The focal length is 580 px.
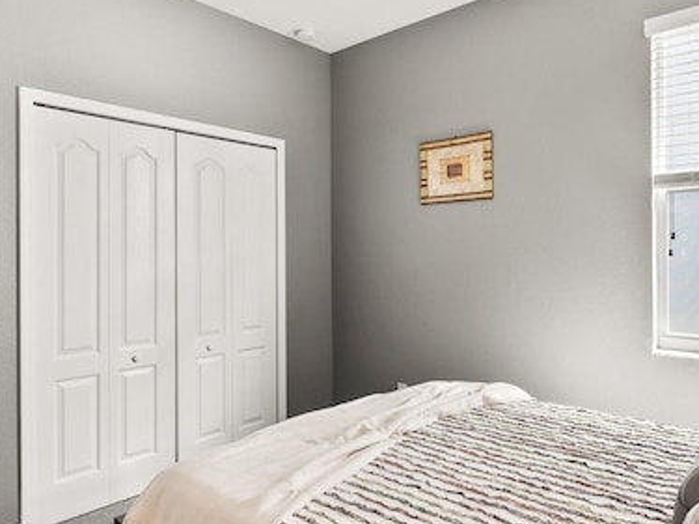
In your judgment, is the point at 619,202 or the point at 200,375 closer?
the point at 619,202

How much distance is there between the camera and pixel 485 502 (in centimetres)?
155

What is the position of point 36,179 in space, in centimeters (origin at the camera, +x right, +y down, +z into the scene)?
(-147, -39, 269)

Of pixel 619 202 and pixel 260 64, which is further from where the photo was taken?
pixel 260 64

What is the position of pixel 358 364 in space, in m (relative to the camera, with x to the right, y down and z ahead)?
(0.06, 0.72, 4.09)

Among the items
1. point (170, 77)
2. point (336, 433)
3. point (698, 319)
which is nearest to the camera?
point (336, 433)

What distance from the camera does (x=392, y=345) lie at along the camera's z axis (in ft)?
12.7

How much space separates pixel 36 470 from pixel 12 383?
437mm

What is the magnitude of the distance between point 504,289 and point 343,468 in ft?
6.03

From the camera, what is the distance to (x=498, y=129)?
3.29 m

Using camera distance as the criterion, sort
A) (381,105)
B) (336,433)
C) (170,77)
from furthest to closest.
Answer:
1. (381,105)
2. (170,77)
3. (336,433)

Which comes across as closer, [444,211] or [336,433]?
[336,433]

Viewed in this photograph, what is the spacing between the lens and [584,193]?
2.96m

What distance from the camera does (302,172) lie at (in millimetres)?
4031

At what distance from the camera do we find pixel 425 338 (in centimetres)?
369

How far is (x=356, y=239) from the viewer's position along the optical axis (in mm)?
4084

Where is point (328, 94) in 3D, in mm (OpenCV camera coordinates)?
(-152, -1237, 4237)

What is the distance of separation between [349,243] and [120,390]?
182 centimetres

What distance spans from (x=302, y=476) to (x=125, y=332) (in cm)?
173

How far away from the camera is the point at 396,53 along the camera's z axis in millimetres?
3799

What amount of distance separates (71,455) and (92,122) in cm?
166

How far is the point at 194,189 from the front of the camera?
11.0ft

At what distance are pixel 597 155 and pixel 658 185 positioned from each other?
13.0 inches
